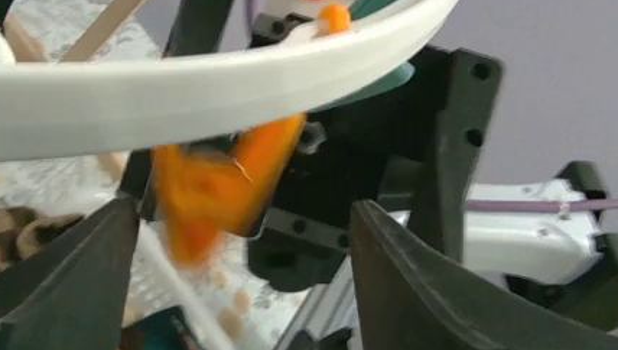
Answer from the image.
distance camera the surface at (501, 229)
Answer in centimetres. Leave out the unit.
43
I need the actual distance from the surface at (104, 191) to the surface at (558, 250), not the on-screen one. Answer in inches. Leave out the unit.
19
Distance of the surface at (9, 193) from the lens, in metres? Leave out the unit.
0.60
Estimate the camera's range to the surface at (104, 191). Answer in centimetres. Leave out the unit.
70
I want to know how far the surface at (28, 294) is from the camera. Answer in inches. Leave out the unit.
3
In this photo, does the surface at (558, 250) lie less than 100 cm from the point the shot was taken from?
yes
